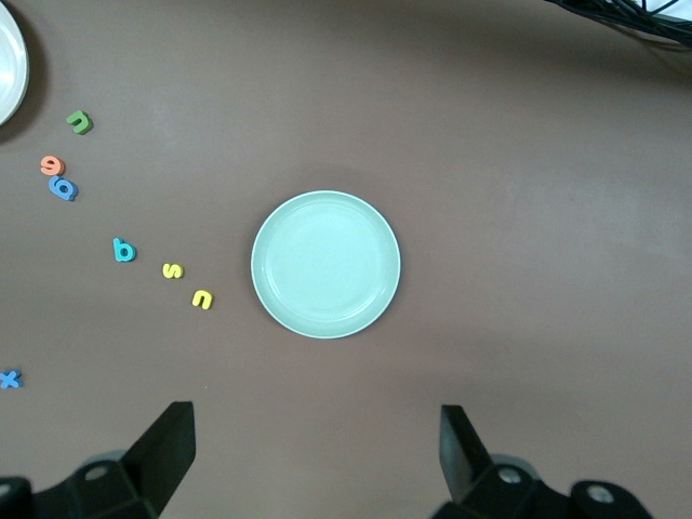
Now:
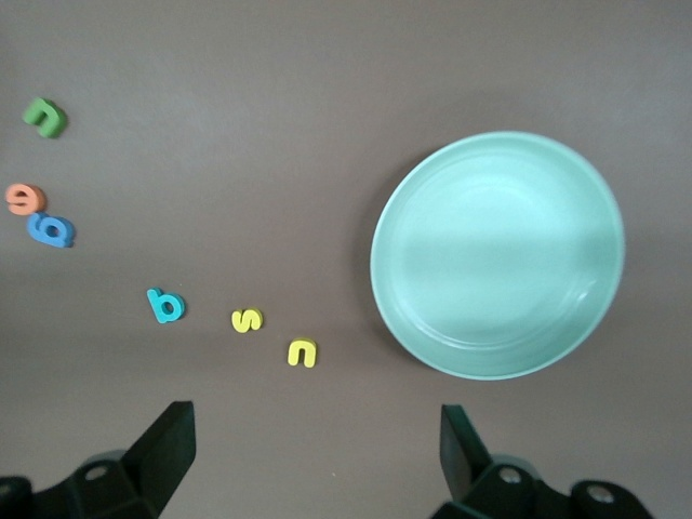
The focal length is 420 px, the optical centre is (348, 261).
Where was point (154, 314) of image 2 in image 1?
[114, 254]
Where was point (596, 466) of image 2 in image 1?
[375, 414]
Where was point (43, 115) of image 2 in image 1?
[79, 120]
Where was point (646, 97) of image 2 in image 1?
[430, 192]
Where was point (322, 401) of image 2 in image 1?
[208, 334]
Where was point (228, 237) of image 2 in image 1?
[173, 217]
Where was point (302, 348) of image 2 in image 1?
[203, 296]
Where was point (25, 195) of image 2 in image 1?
[53, 163]
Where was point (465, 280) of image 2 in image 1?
[310, 274]
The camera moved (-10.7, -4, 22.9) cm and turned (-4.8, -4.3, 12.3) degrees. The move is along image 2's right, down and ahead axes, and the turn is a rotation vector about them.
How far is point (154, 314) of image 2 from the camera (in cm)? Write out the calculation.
Match in image 1: (114, 254)
Lens distortion: small
Corrected for the turn = (114, 254) rotated by (4.8, 4.3, -12.3) degrees = (154, 265)
Disparity in y = 265 − 314 = -49 px
Pixels from centre = 265 − 261 = 4 px
Depth = (focal length × move down − pixels from centre × move ahead) ÷ disparity = (420 × (-4) − 4 × 22.9) ÷ (-49) = (-1680 − 91.6) ÷ (-49) = -1771.6 ÷ (-49) = 36.2 cm
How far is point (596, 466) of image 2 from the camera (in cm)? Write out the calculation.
Match in image 1: (375, 414)
Lens distortion: small
Corrected for the turn = (375, 414) rotated by (4.8, 4.3, -12.3) degrees = (433, 364)
Disparity in x = 433 − 596 = -163 px
Pixels from centre = 433 − 348 = 85 px
Depth = (focal length × move right − pixels from centre × move ahead) ÷ disparity = (420 × (-10.7) − 85 × 22.9) ÷ (-163) = (-4494 − 1946.5) ÷ (-163) = -6440.5 ÷ (-163) = 39.5 cm
